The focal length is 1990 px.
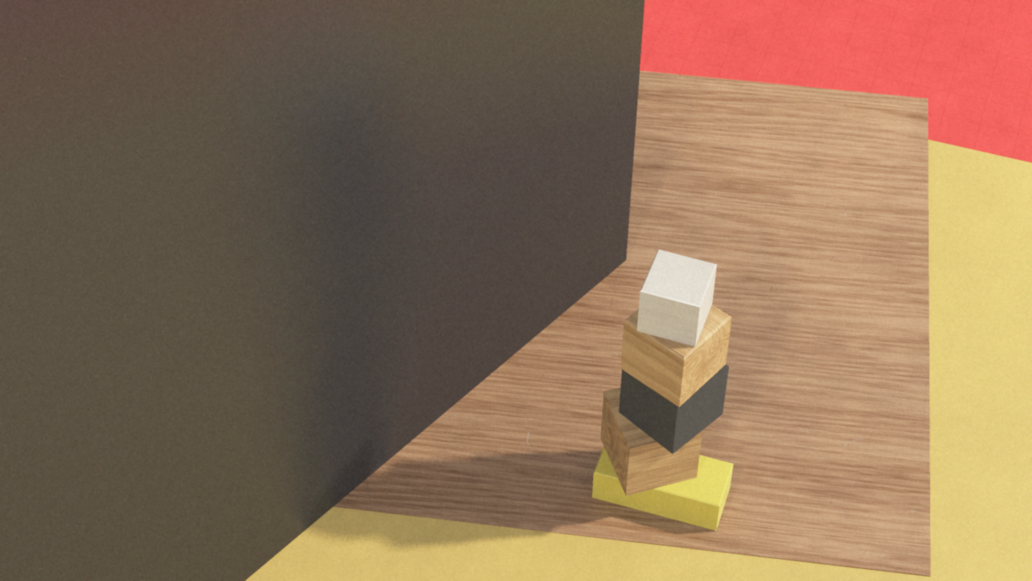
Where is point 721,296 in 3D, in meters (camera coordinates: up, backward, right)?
(-0.003, -1.000, 0.103)

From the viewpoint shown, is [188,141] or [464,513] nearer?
[188,141]

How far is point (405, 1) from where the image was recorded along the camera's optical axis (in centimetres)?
74.9

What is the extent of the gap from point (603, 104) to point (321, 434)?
199 millimetres

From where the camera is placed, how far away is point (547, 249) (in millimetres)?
943

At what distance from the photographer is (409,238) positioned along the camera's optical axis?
840 mm

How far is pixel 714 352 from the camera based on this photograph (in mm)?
838

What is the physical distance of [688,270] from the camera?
0.81 metres

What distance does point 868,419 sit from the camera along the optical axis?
947 mm

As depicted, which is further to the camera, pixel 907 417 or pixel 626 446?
pixel 907 417

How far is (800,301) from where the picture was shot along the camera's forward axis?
1.00 m

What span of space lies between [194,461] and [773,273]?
344mm

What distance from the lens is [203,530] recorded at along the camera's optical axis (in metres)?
0.83

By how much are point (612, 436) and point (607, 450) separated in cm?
1.7

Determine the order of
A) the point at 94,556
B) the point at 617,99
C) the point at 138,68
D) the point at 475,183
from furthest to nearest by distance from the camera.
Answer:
the point at 617,99 → the point at 475,183 → the point at 94,556 → the point at 138,68

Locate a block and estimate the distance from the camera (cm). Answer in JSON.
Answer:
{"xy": [674, 358], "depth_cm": 82.0}

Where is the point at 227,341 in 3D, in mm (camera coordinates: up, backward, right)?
(-20, -774, -112)

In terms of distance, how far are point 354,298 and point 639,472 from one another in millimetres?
153
